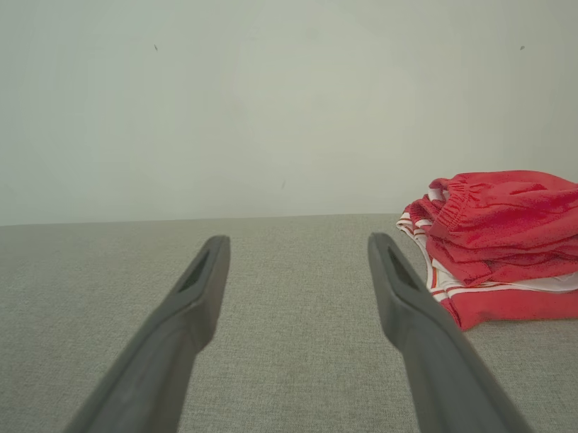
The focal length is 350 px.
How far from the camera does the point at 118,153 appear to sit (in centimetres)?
68.1

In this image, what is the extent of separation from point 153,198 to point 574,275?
673mm

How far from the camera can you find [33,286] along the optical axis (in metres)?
0.370

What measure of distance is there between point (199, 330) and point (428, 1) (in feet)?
1.934

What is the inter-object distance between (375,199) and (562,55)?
0.358 metres

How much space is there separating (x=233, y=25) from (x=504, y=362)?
0.580 meters

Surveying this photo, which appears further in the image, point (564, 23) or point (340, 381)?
point (564, 23)

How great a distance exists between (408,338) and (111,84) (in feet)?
2.302

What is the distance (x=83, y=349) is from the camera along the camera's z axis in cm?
27.7

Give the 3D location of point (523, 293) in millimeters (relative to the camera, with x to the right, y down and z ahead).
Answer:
(185, 61, 256)

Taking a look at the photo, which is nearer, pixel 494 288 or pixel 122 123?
pixel 494 288

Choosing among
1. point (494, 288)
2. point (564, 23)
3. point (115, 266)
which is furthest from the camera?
point (564, 23)

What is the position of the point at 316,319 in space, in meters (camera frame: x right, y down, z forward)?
(0.023, 0.085, 0.279)

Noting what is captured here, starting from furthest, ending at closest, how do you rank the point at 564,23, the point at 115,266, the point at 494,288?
the point at 564,23
the point at 115,266
the point at 494,288

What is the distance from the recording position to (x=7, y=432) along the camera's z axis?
0.222m

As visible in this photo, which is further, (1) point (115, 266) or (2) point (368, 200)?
(2) point (368, 200)

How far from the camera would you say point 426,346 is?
0.071 m

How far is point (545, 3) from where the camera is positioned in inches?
18.75

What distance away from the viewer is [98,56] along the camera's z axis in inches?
24.47

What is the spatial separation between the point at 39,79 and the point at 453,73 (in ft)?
2.357

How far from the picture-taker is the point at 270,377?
23.4 cm

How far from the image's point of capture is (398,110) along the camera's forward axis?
22.43 inches

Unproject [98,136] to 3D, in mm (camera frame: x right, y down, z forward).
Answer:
(-355, -148, 675)
